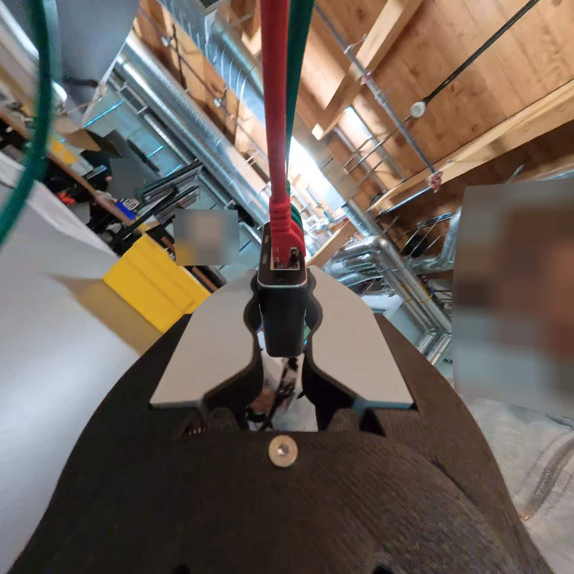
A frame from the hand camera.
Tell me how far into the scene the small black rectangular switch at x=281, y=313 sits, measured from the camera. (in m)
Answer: 0.112 metres
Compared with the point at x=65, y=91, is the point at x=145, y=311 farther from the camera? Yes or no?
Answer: yes
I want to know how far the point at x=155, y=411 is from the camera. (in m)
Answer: 0.061 metres
